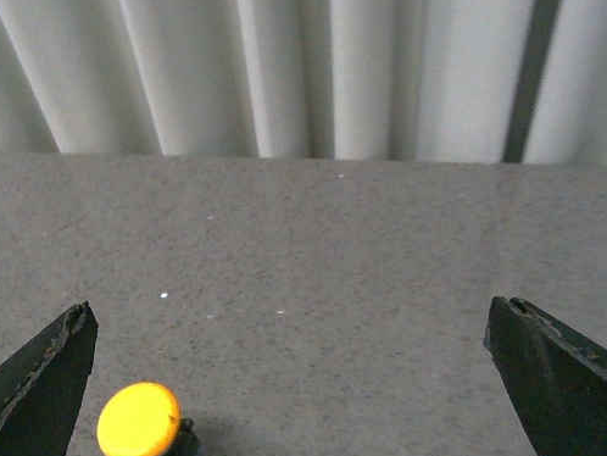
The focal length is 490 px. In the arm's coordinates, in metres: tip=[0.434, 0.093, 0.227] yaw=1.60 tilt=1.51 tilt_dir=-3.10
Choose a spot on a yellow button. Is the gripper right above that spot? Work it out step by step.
Yellow button: at (140, 424)
Where the gripper would land: below the image
Gap right in the image ≈ -0.073 m
Gap up in the image ≈ 0.058 m
Image right, in the arm's axes = (cos(yaw), sin(yaw)) = (cos(1.60), sin(1.60)) = (-0.029, 1.000)
Image up, in the arm's axes = (-sin(yaw), cos(yaw)) = (-1.000, -0.029)
Move = gap right × image right + gap up × image up = -0.073 × (-0.029, 1.000) + 0.058 × (-1.000, -0.029) = (-0.056, -0.075) m
New position = tip + move = (0.434, 0.093) + (-0.056, -0.075) = (0.378, 0.018) m
Distance to move = √((-0.056)² + (-0.075)²) = 0.094 m
Lined up (within 0.02 m)? 0.094 ≥ 0.02, so no
